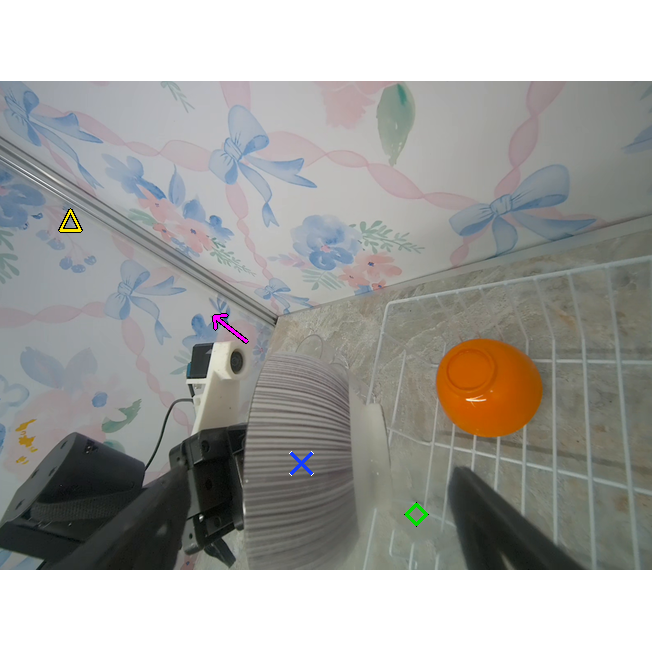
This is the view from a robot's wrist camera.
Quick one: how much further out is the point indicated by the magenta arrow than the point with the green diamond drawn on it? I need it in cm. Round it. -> 44 centimetres
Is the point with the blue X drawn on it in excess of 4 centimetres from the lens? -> yes
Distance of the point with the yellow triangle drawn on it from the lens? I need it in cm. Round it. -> 60 centimetres
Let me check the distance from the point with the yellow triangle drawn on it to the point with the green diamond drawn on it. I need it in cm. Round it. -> 86 centimetres
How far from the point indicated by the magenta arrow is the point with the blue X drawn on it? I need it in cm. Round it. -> 78 centimetres
